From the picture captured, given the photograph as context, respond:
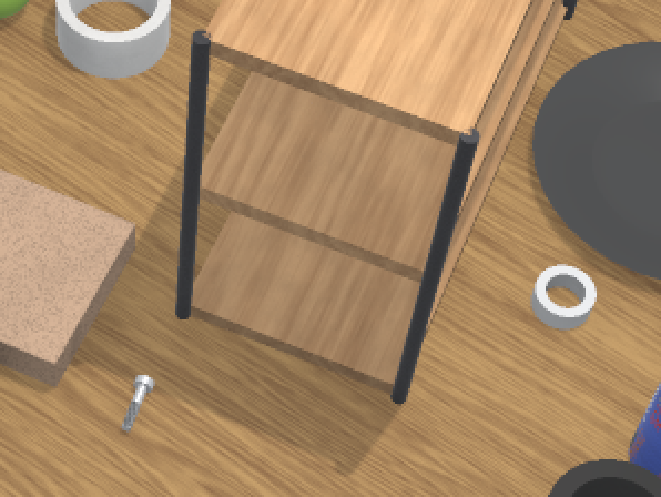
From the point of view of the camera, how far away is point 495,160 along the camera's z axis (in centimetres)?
162.2

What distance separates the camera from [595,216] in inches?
63.23

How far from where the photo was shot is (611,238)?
159.2cm

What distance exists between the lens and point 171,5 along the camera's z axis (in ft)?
5.580

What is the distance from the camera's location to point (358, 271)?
1548mm

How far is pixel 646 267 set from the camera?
5.167 ft

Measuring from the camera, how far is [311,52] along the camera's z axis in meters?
1.248

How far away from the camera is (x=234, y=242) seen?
1551 mm

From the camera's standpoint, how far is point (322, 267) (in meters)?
1.547
